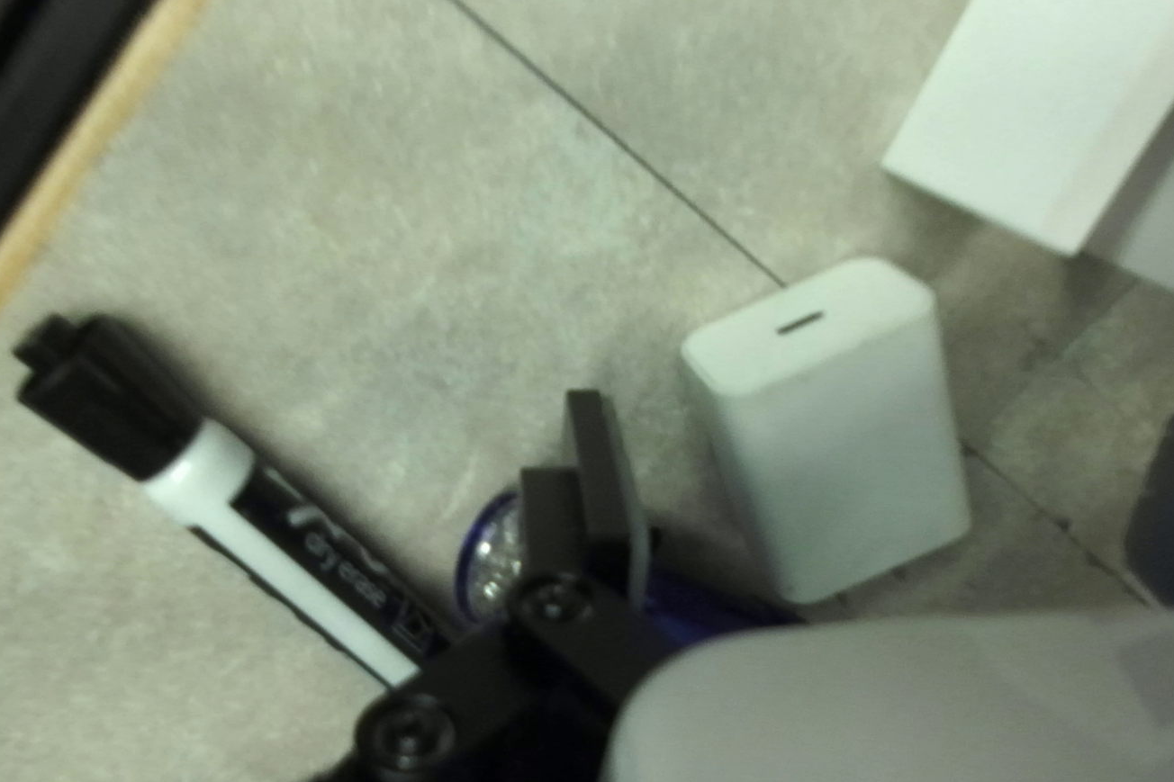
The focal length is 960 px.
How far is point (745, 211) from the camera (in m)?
0.169
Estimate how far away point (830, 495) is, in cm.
17.1
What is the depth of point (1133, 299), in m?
0.195
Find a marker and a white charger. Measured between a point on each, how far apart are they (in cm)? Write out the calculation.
Marker: at (99, 386), depth ≈ 14.4 cm
White charger: at (814, 366), depth ≈ 15.6 cm
Offset in the image plane ≈ 11.1 cm
Depth offset = 15.6 - 14.4 = 1.2 cm
Distance = √(offset in the image plane² + depth offset²) = √(11.1² + 1.2²) = 11.2 cm
